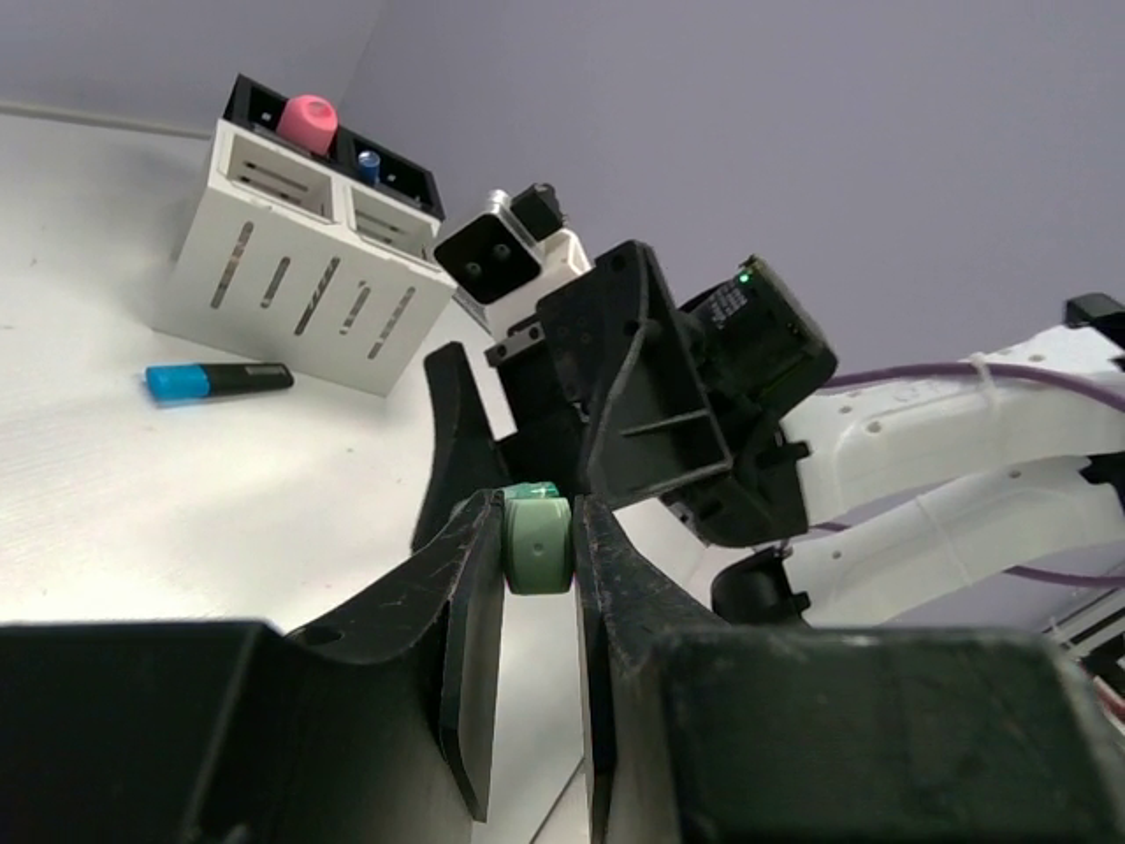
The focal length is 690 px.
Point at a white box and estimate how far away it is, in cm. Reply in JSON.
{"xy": [303, 271], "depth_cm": 49.8}
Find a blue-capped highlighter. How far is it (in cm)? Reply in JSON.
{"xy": [181, 382], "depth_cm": 46.0}
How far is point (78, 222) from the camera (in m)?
0.529
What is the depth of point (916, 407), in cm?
36.6
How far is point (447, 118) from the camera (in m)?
0.827
